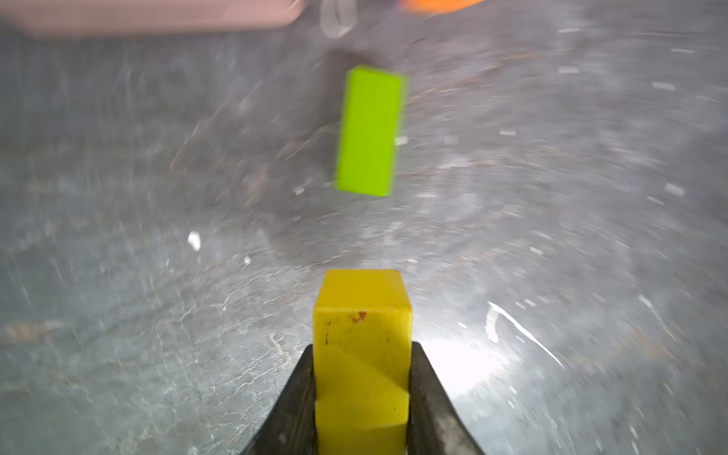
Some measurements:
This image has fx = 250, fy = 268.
Input: Tell me the distance between the surface at (386, 431) and the surface at (227, 119). Answer in inches. No need to be exact.
Output: 7
Input: For this image, determine the depth of the surface at (227, 119). Answer in inches. No need to be exact.
Output: 6
Input: Distance from camera: which is greater, the surface at (386, 431) or the surface at (264, 197)?
Output: surface at (264, 197)
Input: depth from camera for the surface at (488, 223)
Answer in inches. No need to be exact.
Output: 7
Input: What's the z-distance of the surface at (456, 192) from the camera in inches? No need to be exact.
Output: 7
